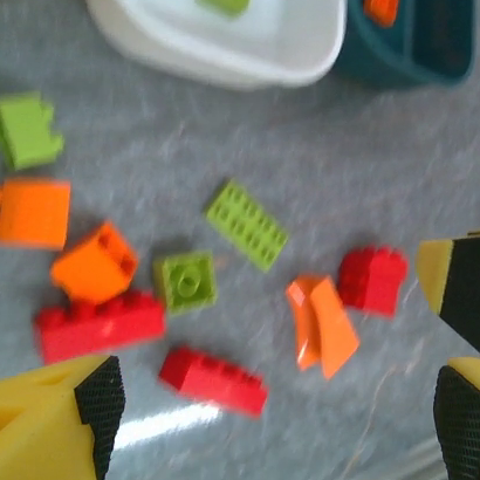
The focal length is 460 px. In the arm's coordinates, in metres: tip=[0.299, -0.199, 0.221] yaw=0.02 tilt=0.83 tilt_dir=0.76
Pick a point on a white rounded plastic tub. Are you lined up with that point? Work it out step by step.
White rounded plastic tub: pixel (285, 40)
Where the gripper would land if lowered vertically: (50, 293)
Gap right in the image ≈ 0.154 m
Gap up in the image ≈ 0.177 m
Image right, in the arm's axes = (cos(yaw), sin(yaw)) = (cos(0.02), sin(0.02)) = (1.000, 0.020)
Image up, in the arm's axes = (-sin(yaw), cos(yaw)) = (-0.020, 1.000)
Move = gap right × image right + gap up × image up = 0.154 × (1.000, 0.020) + 0.177 × (-0.020, 1.000) = (0.150, 0.180) m
Goal = tip + move = (0.299, -0.199) + (0.150, 0.180) = (0.449, -0.019) m
Distance to move = √(0.150² + 0.180²) = 0.234 m
Lined up (within 0.02 m)? 0.234 ≥ 0.02, so no
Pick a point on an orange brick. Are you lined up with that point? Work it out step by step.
Orange brick: pixel (29, 206)
Where the gripper would land if lowered vertically: (50, 293)
Gap right in the image ≈ -0.016 m
Gap up in the image ≈ 0.046 m
Image right, in the arm's axes = (cos(yaw), sin(yaw)) = (cos(0.02), sin(0.02)) = (1.000, 0.020)
Image up, in the arm's axes = (-sin(yaw), cos(yaw)) = (-0.020, 1.000)
Move = gap right × image right + gap up × image up = -0.016 × (1.000, 0.020) + 0.046 × (-0.020, 1.000) = (-0.017, 0.046) m
Goal = tip + move = (0.299, -0.199) + (-0.017, 0.046) = (0.282, -0.153) m
Distance to move = √((-0.017)² + 0.046²) = 0.049 m
Lined up (within 0.02 m)? 0.049 ≥ 0.02, so no
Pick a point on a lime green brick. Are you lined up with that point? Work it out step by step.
Lime green brick: pixel (235, 213)
Where the gripper would land if lowered vertically: (50, 293)
Gap right in the image ≈ 0.115 m
Gap up in the image ≈ 0.047 m
Image right, in the arm's axes = (cos(yaw), sin(yaw)) = (cos(0.02), sin(0.02)) = (1.000, 0.020)
Image up, in the arm's axes = (-sin(yaw), cos(yaw)) = (-0.020, 1.000)
Move = gap right × image right + gap up × image up = 0.115 × (1.000, 0.020) + 0.047 × (-0.020, 1.000) = (0.114, 0.049) m
Goal = tip + move = (0.299, -0.199) + (0.114, 0.049) = (0.413, -0.150) m
Distance to move = √(0.114² + 0.049²) = 0.124 m
Lined up (within 0.02 m)? 0.124 ≥ 0.02, so no
